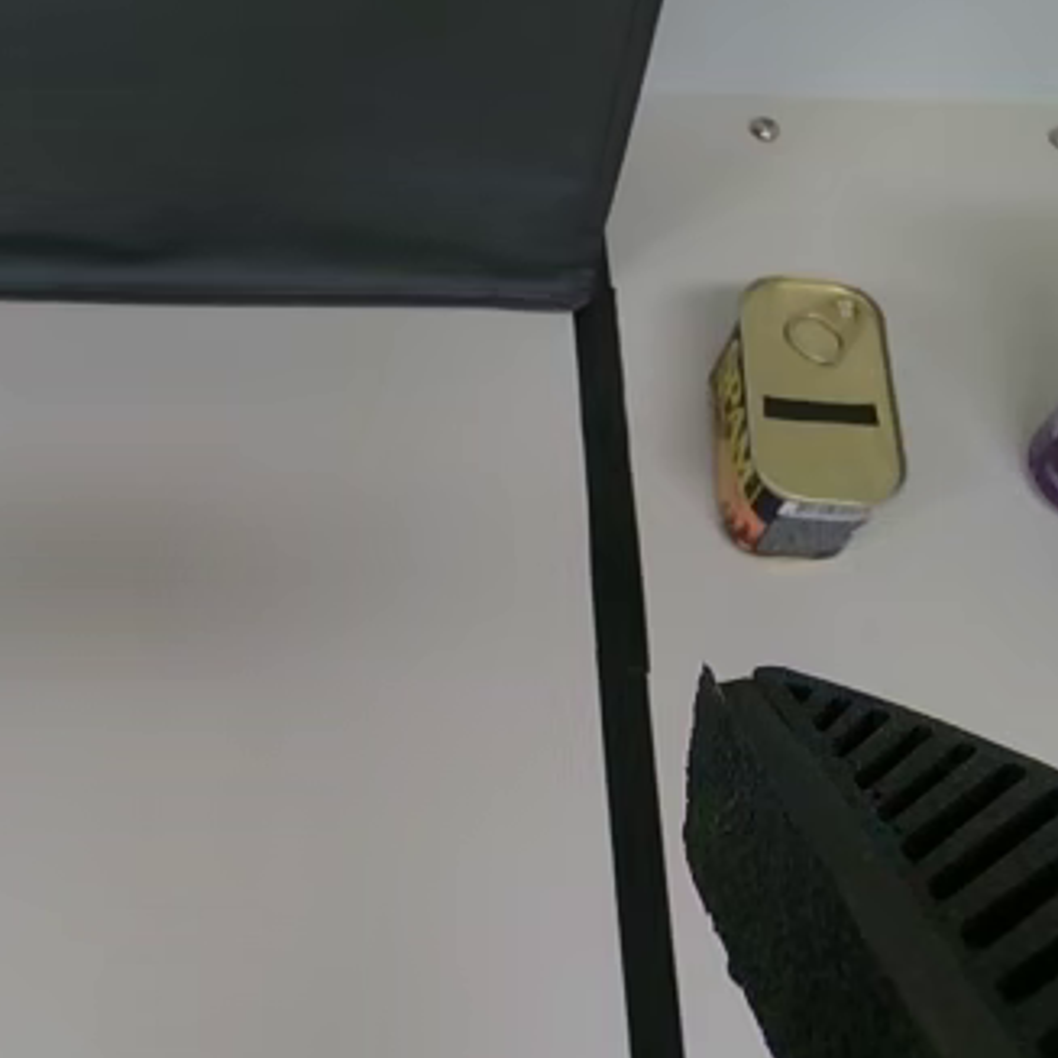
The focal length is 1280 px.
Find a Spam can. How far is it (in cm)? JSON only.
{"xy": [800, 383], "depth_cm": 47.5}
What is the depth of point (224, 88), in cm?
44.9
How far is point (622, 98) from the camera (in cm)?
45.2
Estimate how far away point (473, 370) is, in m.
0.532
